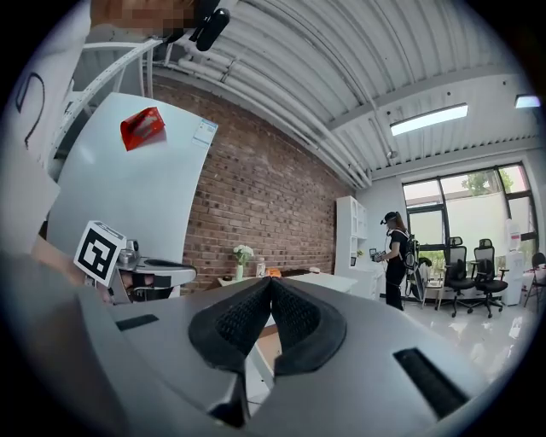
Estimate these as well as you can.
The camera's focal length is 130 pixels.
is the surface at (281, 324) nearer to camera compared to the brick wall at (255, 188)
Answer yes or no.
yes
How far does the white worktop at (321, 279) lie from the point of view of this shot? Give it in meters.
1.18
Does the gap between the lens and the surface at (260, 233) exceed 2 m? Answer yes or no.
no
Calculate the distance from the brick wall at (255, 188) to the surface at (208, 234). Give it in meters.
0.62
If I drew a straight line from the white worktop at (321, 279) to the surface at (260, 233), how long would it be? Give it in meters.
0.77
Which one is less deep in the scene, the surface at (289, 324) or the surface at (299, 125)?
surface at (289, 324)
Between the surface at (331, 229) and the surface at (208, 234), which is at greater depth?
surface at (331, 229)
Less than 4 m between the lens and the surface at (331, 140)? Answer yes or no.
yes
